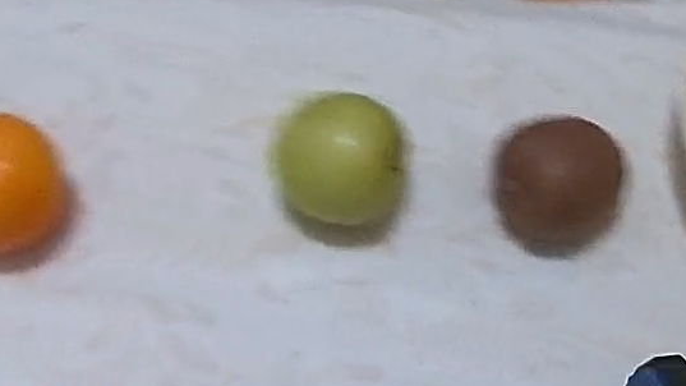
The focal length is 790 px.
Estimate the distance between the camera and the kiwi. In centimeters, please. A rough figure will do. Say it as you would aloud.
thirty-one centimetres
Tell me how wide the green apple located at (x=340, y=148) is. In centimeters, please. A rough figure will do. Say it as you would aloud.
five centimetres
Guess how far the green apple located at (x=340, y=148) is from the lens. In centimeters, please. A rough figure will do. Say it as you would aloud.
thirty centimetres
